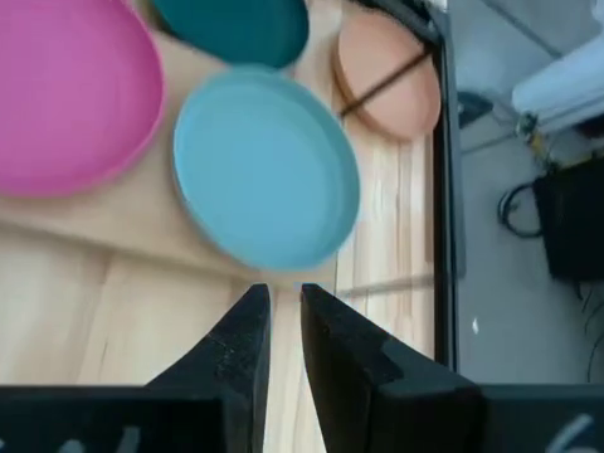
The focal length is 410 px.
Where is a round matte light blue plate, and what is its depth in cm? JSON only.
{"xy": [266, 161], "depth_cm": 36.8}
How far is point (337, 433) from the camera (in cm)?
7.7
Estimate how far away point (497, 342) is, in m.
1.888
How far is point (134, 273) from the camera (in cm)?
34.1
